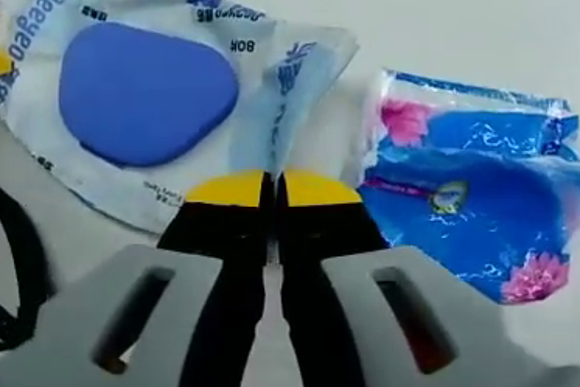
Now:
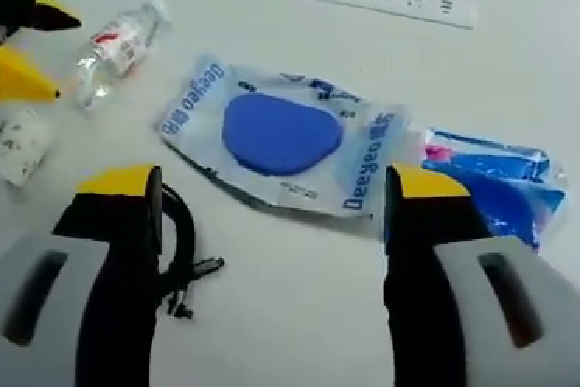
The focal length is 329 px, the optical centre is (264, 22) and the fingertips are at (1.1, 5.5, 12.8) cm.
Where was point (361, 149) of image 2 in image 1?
[268, 115]
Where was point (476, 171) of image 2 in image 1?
[469, 144]
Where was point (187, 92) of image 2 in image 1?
[14, 34]
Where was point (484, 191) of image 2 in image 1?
[487, 181]
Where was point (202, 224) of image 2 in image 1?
[54, 251]
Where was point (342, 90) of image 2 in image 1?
[234, 4]
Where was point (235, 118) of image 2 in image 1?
[75, 70]
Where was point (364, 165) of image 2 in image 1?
[274, 144]
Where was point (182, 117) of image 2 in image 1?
[12, 73]
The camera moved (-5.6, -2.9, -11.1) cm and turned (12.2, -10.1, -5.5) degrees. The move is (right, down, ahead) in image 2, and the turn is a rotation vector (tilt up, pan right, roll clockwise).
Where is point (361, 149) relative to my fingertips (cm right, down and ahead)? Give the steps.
Same point in image 1: (268, 115)
Lens distortion: too large to triangulate
Estimated depth ≈ 23.3 cm
Right of the camera ≈ 7.5 cm
Down from the camera ≈ 9.9 cm
From the fingertips = (right, down, depth) - fingertips = (7.5, 9.9, 23.3) - (1.1, 5.5, 12.8) = (6.4, 4.4, 10.5) cm
Is that point where the fingertips would close? no
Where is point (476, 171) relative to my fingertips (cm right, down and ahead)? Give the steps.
Same point in image 1: (469, 144)
Lens distortion: too large to triangulate
Estimated depth ≈ 18.2 cm
Right of the camera ≈ 15.2 cm
Down from the camera ≈ 10.7 cm
From the fingertips = (right, down, depth) - fingertips = (15.2, 10.7, 18.2) - (1.1, 5.5, 12.8) = (14.1, 5.2, 5.4) cm
Is that point where the fingertips would close? no
